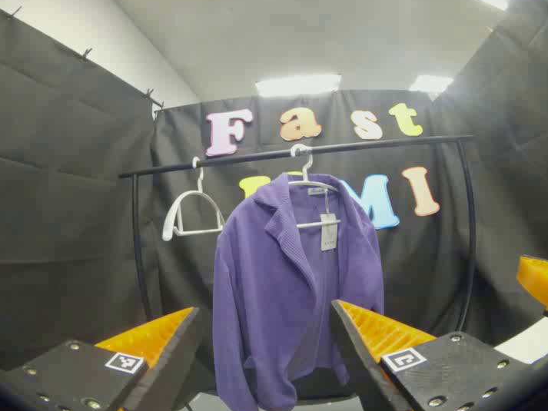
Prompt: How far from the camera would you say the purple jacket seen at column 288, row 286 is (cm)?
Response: 41.4

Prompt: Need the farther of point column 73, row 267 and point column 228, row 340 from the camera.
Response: point column 73, row 267

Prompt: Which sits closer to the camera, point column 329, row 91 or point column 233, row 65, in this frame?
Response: point column 329, row 91

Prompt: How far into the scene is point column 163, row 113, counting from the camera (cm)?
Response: 139.1

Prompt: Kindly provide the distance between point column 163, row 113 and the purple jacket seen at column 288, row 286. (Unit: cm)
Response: 149.5

